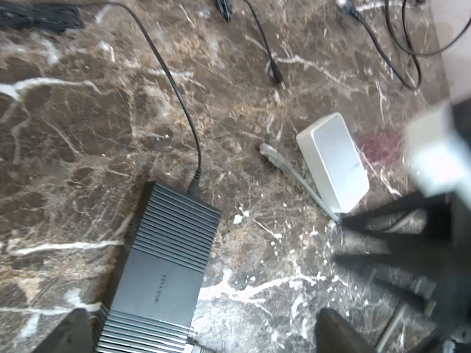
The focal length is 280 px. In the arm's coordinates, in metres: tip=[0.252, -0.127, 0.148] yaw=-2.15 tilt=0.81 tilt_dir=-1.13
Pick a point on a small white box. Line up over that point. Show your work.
Small white box: pixel (325, 141)
Where the gripper would land: (115, 273)
Error right in the image ≈ 0.235 m
Error up in the image ≈ 0.123 m
Image right, in the arm's axes = (cos(yaw), sin(yaw)) = (cos(-2.15), sin(-2.15)) = (-0.547, -0.837)
Image up, in the arm's axes = (-sin(yaw), cos(yaw)) = (0.837, -0.547)
Move = error right · image right + error up · image up = 0.235 · (-0.547, -0.837) + 0.123 · (0.837, -0.547) = (-0.026, -0.264) m
Target = tip + move = (0.252, -0.127) + (-0.026, -0.264) = (0.226, -0.391) m
Length of the move = √((-0.026)² + (-0.264)²) = 0.265 m
Already lined up (within 0.02 m)? 0.265 ≥ 0.02, so no
